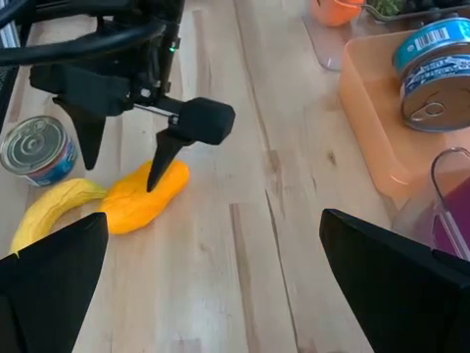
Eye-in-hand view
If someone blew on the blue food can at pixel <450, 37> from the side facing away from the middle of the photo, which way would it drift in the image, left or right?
Left
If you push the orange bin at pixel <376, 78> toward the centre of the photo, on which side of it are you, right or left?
Right
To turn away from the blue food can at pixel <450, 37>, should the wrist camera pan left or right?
Left
